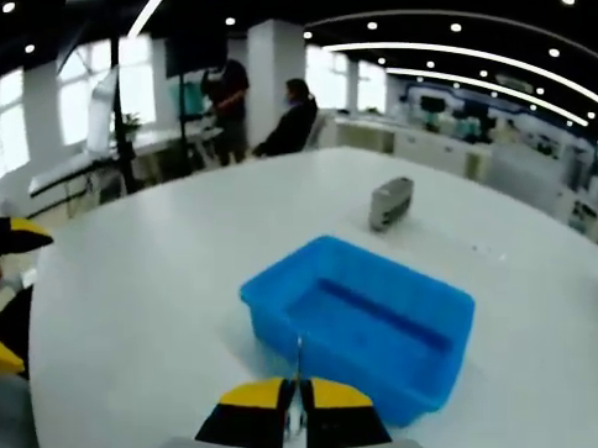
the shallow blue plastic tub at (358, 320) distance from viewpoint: 237 millimetres
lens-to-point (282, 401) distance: 76 millimetres
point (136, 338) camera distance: 201 millimetres
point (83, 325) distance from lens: 202 millimetres
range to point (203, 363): 188 millimetres
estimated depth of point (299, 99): 1675 millimetres
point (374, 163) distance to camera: 873 millimetres
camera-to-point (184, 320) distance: 230 millimetres
